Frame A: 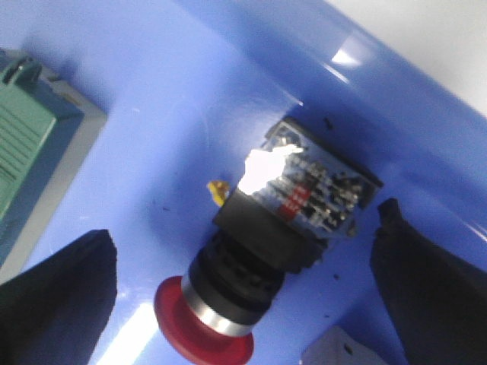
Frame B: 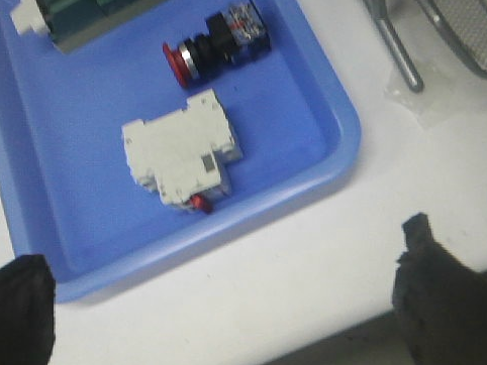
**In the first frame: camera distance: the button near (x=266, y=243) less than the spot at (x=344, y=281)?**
yes

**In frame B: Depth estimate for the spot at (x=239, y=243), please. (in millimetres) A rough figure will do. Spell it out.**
three hundred forty-four millimetres

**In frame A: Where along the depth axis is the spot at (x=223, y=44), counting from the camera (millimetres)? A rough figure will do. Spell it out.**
one hundred twenty-three millimetres

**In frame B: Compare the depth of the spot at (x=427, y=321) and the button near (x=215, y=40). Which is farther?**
the button near (x=215, y=40)

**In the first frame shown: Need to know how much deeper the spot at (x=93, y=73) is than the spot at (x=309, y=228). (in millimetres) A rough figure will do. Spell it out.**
thirty-one millimetres

